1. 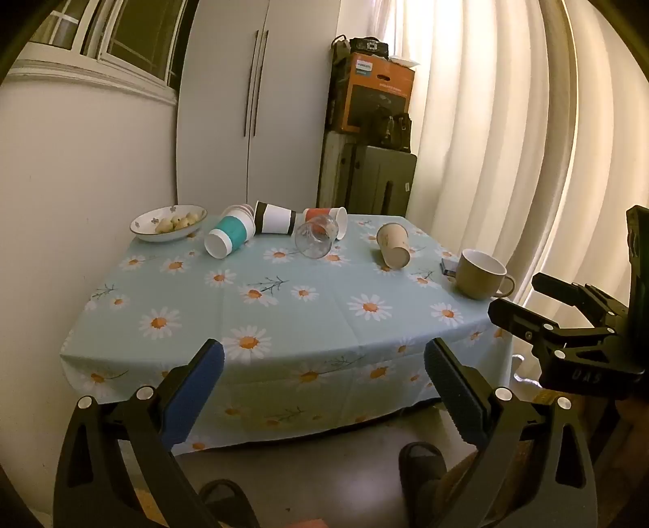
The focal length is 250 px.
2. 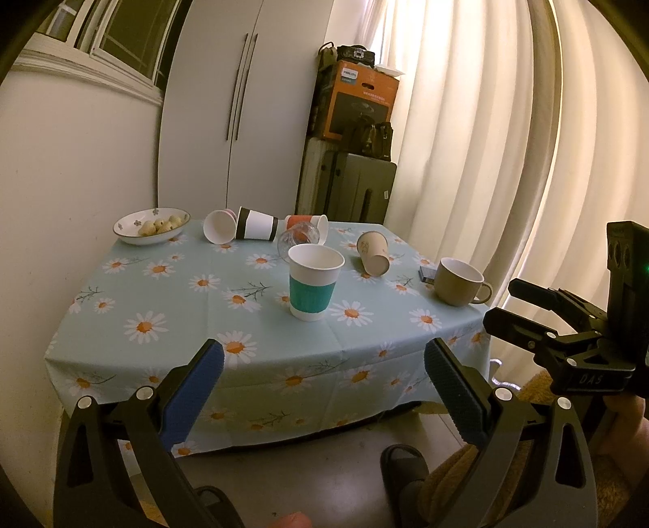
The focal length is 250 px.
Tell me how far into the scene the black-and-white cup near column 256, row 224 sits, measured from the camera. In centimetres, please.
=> 52.6 centimetres
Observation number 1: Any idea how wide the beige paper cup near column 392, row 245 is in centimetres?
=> 5.7 centimetres
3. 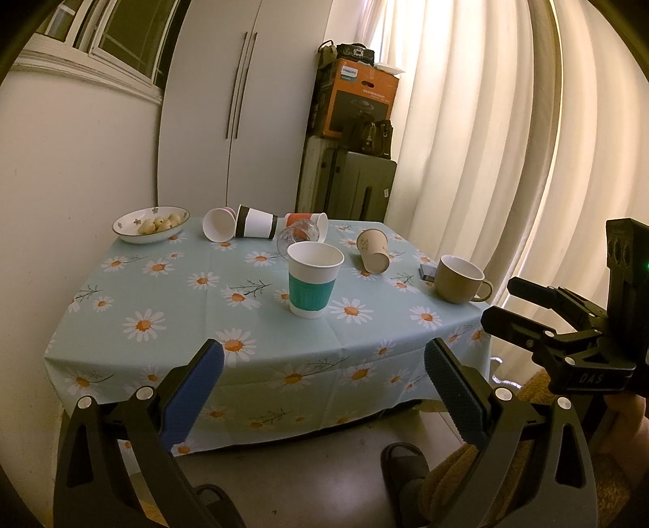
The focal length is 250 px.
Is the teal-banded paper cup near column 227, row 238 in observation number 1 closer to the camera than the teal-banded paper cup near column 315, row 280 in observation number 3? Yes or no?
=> no
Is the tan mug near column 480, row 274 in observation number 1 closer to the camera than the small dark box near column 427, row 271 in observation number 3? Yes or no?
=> yes
